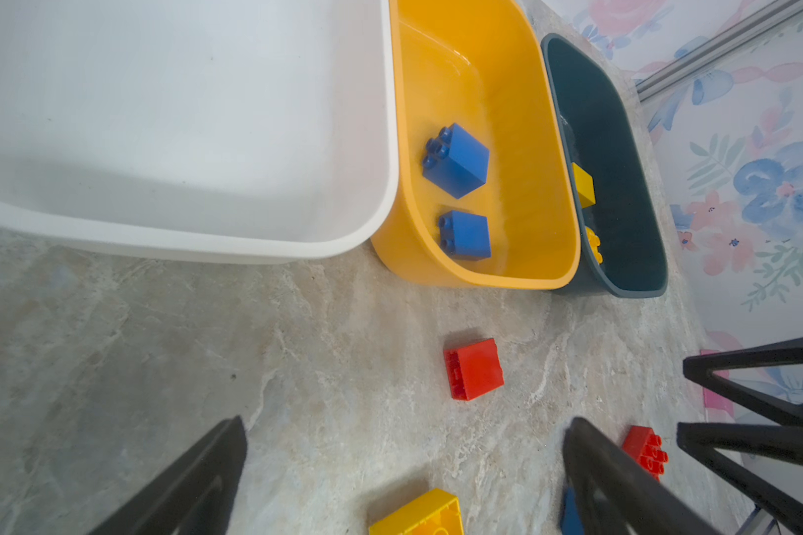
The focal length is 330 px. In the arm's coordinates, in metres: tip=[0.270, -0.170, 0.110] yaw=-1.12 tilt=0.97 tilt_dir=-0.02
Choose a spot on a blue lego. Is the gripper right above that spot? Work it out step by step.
Blue lego: pixel (456, 160)
Where the gripper would land: (293, 412)
Offset right in the image ≈ 0.089 m
Offset up in the image ≈ 0.154 m
Image right, in the arm's axes = (cos(yaw), sin(yaw)) = (cos(-1.12), sin(-1.12)) = (0.436, -0.900)
Image up, in the arm's axes = (-sin(yaw), cos(yaw)) = (0.900, 0.436)
Move = offset right · image right + offset up · image up = 0.089 · (0.436, -0.900) + 0.154 · (0.900, 0.436) = (0.177, -0.013) m
Goal = tip + move = (0.270, -0.170) + (0.177, -0.013) = (0.447, -0.183) m
Length of the move = √(0.177² + (-0.013)²) = 0.177 m
Lined up (within 0.02 m)? 0.177 ≥ 0.02, so no
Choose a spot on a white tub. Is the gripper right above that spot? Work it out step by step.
White tub: pixel (165, 83)
Where the gripper would land: (293, 412)
Offset right in the image ≈ -0.086 m
Offset up in the image ≈ 0.151 m
Image right, in the arm's axes = (cos(yaw), sin(yaw)) = (cos(-1.12), sin(-1.12)) = (0.436, -0.900)
Image up, in the arm's axes = (-sin(yaw), cos(yaw)) = (0.900, 0.436)
Move = offset right · image right + offset up · image up = -0.086 · (0.436, -0.900) + 0.151 · (0.900, 0.436) = (0.098, 0.143) m
Goal = tip + move = (0.270, -0.170) + (0.098, 0.143) = (0.368, -0.027) m
Length of the move = √(0.098² + 0.143²) = 0.173 m
Lined up (within 0.02 m)? 0.173 ≥ 0.02, so no
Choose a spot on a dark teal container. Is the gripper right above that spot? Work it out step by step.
Dark teal container: pixel (631, 273)
Where the gripper would land: (293, 412)
Offset right in the image ≈ 0.339 m
Offset up in the image ≈ 0.113 m
Image right, in the arm's axes = (cos(yaw), sin(yaw)) = (cos(-1.12), sin(-1.12)) = (0.436, -0.900)
Image up, in the arm's axes = (-sin(yaw), cos(yaw)) = (0.900, 0.436)
Move = offset right · image right + offset up · image up = 0.339 · (0.436, -0.900) + 0.113 · (0.900, 0.436) = (0.250, -0.256) m
Goal = tip + move = (0.270, -0.170) + (0.250, -0.256) = (0.520, -0.426) m
Length of the move = √(0.250² + (-0.256)²) = 0.358 m
Lined up (within 0.02 m)? 0.358 ≥ 0.02, so no
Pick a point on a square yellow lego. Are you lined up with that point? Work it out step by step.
Square yellow lego: pixel (429, 515)
Where the gripper would land: (293, 412)
Offset right in the image ≈ 0.071 m
Offset up in the image ≈ -0.049 m
Image right, in the arm's axes = (cos(yaw), sin(yaw)) = (cos(-1.12), sin(-1.12)) = (0.436, -0.900)
Image up, in the arm's axes = (-sin(yaw), cos(yaw)) = (0.900, 0.436)
Move = offset right · image right + offset up · image up = 0.071 · (0.436, -0.900) + (-0.049) · (0.900, 0.436) = (-0.013, -0.085) m
Goal = tip + move = (0.270, -0.170) + (-0.013, -0.085) = (0.257, -0.255) m
Length of the move = √((-0.013)² + (-0.085)²) = 0.086 m
Lined up (within 0.02 m)? 0.086 ≥ 0.02, so no
